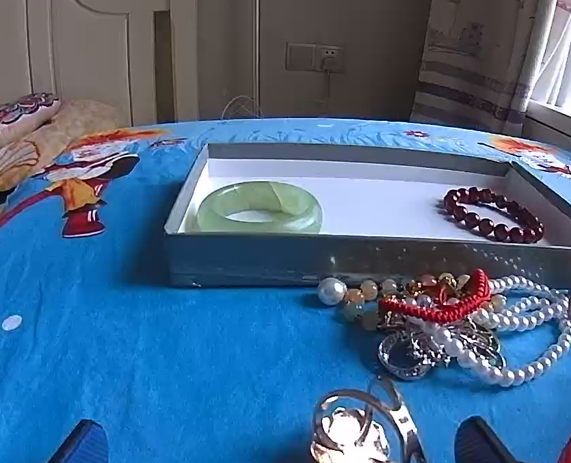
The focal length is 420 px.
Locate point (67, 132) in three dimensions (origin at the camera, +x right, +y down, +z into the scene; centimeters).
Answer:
(-52.2, -26.1, 91.5)

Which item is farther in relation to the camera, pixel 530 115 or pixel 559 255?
pixel 530 115

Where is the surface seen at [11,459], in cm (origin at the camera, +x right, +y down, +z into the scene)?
(-10.6, 8.2, 11.8)

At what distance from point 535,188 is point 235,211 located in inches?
10.30

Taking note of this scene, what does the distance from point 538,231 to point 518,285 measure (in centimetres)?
9.4

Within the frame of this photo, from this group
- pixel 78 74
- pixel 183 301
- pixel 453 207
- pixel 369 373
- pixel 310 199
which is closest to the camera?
pixel 369 373

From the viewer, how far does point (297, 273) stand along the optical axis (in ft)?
0.713

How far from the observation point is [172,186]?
35.2cm

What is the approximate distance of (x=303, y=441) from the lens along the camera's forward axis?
0.452ft

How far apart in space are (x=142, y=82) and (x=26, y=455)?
1207 millimetres

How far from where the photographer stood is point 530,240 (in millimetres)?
275

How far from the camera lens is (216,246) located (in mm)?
208

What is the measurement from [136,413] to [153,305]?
0.229 feet

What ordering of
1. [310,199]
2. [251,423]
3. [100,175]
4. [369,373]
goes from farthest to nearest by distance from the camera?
1. [100,175]
2. [310,199]
3. [369,373]
4. [251,423]

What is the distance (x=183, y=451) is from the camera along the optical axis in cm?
13.2

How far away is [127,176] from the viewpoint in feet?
1.249

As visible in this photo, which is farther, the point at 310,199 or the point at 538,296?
the point at 310,199

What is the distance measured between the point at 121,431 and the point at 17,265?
0.544 ft

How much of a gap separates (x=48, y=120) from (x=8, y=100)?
1.036 ft

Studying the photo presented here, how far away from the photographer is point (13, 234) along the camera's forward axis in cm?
28.1

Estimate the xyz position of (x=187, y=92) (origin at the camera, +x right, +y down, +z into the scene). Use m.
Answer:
(-0.282, -0.418, 1.180)

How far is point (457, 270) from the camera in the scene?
220 millimetres

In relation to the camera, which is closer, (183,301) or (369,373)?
(369,373)
